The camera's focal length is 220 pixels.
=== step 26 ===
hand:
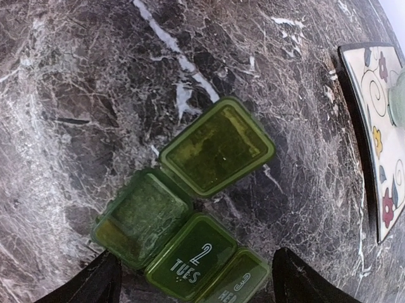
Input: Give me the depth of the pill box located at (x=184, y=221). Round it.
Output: 9 cm
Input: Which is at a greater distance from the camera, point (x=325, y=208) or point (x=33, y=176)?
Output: point (x=325, y=208)
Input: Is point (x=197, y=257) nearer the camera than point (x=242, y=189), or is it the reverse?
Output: point (x=197, y=257)
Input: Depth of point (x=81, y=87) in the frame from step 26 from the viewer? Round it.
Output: 10 cm
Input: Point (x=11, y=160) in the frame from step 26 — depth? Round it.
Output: 8 cm
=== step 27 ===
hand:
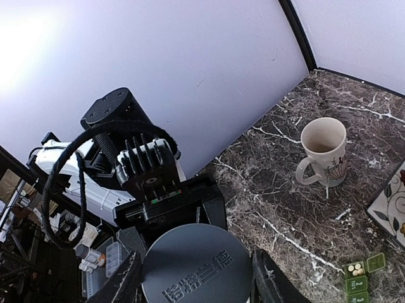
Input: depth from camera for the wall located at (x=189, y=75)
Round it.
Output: 62 cm
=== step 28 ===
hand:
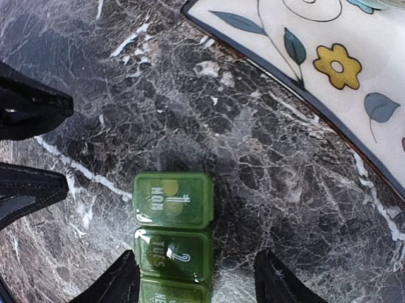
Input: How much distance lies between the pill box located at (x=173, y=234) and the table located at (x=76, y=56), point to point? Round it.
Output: 17 cm
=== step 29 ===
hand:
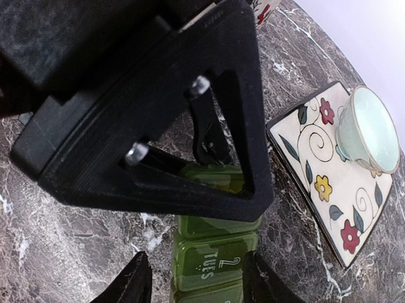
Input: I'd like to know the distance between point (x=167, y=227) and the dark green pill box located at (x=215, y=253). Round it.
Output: 10 cm
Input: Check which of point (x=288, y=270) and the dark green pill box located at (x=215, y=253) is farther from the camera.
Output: point (x=288, y=270)
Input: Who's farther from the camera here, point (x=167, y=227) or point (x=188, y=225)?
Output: point (x=167, y=227)
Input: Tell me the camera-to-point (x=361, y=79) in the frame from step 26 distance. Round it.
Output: 16 cm
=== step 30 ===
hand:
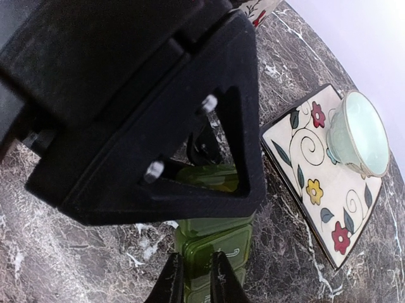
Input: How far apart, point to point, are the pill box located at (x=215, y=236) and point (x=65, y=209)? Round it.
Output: 7 cm
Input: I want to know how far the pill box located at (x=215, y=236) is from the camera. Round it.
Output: 9 cm
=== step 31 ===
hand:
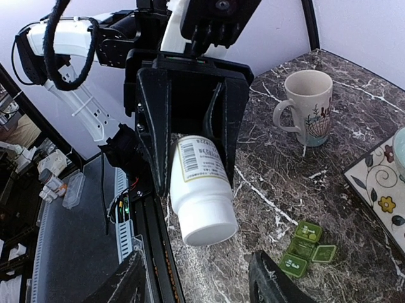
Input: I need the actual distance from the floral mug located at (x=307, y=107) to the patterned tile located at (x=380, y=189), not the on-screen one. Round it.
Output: 20 cm
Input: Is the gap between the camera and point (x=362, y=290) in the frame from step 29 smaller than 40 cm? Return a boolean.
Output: true
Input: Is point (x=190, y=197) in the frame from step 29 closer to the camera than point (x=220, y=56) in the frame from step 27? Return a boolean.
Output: true
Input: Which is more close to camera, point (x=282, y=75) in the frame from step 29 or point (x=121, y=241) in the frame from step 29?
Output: point (x=121, y=241) in the frame from step 29
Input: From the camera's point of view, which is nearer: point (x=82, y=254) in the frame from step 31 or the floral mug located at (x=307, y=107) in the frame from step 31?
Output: the floral mug located at (x=307, y=107) in the frame from step 31
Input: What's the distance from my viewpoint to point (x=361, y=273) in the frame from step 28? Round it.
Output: 10 cm
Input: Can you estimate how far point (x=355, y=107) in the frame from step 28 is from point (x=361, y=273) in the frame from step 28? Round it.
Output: 11 cm
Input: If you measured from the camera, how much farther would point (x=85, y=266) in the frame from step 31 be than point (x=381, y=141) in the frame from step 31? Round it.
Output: 10 cm
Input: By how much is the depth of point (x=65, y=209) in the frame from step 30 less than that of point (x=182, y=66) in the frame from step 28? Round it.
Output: 10 cm
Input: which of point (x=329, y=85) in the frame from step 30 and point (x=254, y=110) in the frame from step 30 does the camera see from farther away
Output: point (x=329, y=85) in the frame from step 30
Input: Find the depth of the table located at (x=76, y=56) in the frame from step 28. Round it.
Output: 16 cm
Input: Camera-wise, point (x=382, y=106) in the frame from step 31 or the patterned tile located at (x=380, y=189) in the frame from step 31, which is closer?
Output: the patterned tile located at (x=380, y=189) in the frame from step 31
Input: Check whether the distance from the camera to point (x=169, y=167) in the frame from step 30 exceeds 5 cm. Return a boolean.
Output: true
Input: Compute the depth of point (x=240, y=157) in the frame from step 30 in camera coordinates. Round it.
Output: 8 cm
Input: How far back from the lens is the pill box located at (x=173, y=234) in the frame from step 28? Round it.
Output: 10 cm
